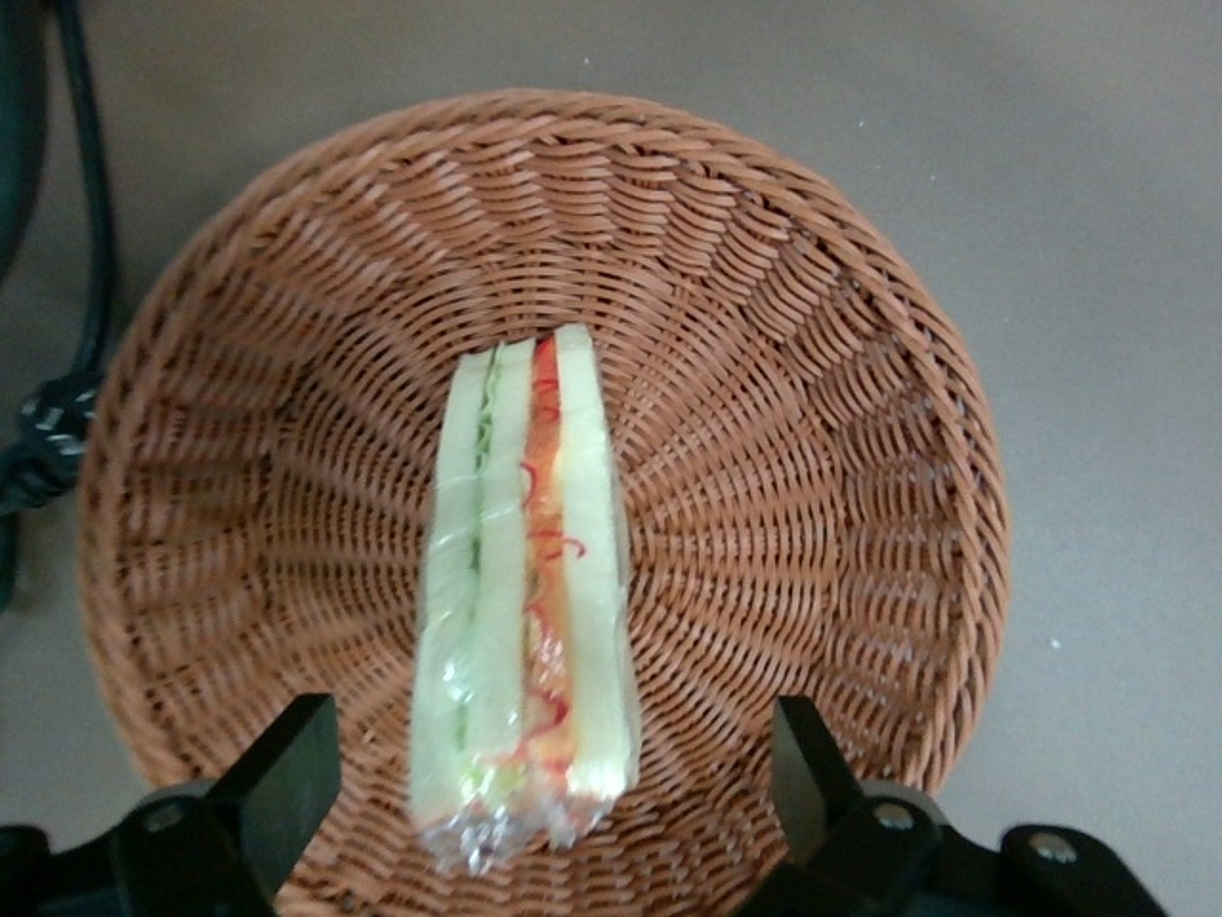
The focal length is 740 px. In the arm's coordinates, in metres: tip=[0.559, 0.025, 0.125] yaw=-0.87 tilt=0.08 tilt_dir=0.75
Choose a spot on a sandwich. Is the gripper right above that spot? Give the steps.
Sandwich: at (522, 595)
Where the gripper would land: (562, 696)
Error right in the image ≈ -0.011 m
Error up in the image ≈ 0.020 m
Image right, in the arm's axes = (cos(yaw), sin(yaw)) = (cos(-0.87), sin(-0.87)) = (0.645, -0.764)
Image up, in the arm's axes = (-sin(yaw), cos(yaw)) = (0.764, 0.645)
Move = error right × image right + error up × image up = -0.011 × (0.645, -0.764) + 0.020 × (0.764, 0.645) = (0.008, 0.021) m
Goal = tip + move = (0.559, 0.025) + (0.008, 0.021) = (0.567, 0.046) m
Length of the move = √(0.008² + 0.021²) = 0.022 m
Lined up (within 0.02 m)? 0.022 ≥ 0.02, so no
